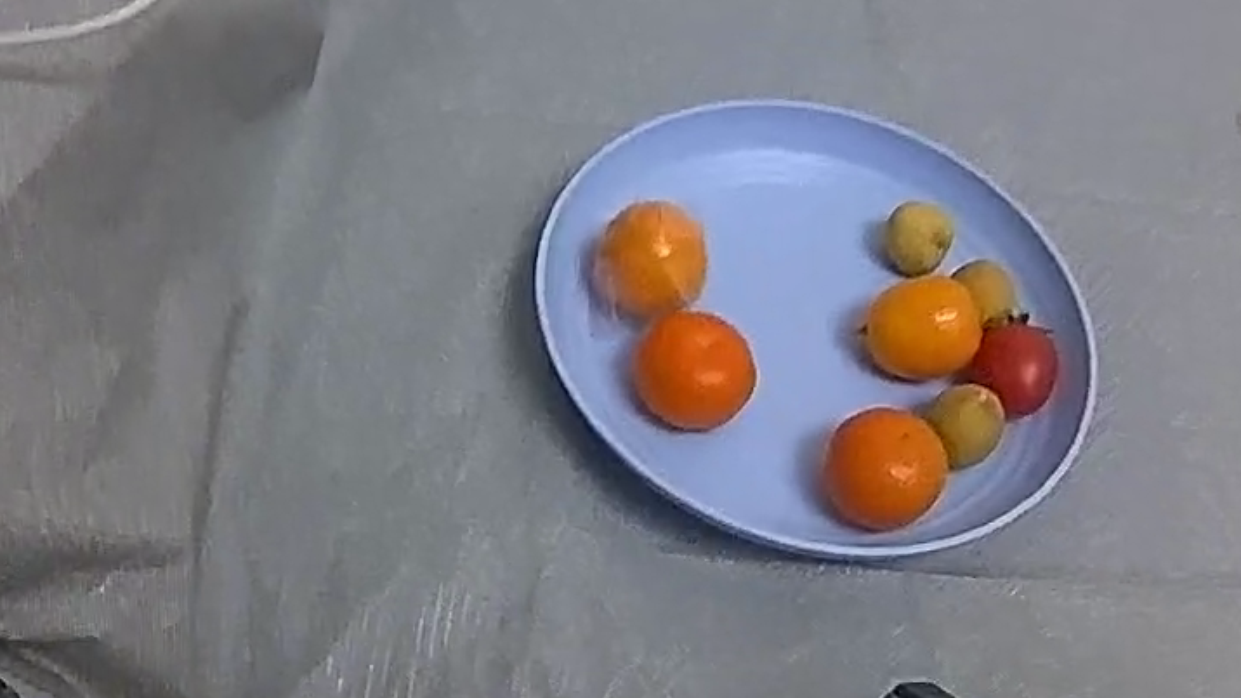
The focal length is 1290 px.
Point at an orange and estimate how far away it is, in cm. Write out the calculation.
Location: (693, 375)
Edge pixels: (632, 371), (755, 371)
Apparent span = 755 − 632 = 123 px
True span ≈ 3.9 cm
Distance = focal length × true span / apparent span = 1290 × 3.9 / 123 = 40.9 cm
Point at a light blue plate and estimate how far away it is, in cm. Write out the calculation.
Location: (790, 188)
Edge pixels: (558, 200), (1071, 457)
Apparent span = √((1071 − 558)² + (457 − 200)²) = 574 px
True span ≈ 19.6 cm
Distance = focal length × true span / apparent span = 1290 × 19.6 / 574 = 44.0 cm
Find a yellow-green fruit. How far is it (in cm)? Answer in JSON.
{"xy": [964, 415], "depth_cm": 39.2}
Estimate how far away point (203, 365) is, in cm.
39.5
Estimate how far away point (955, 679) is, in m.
0.36
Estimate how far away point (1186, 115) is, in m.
0.52
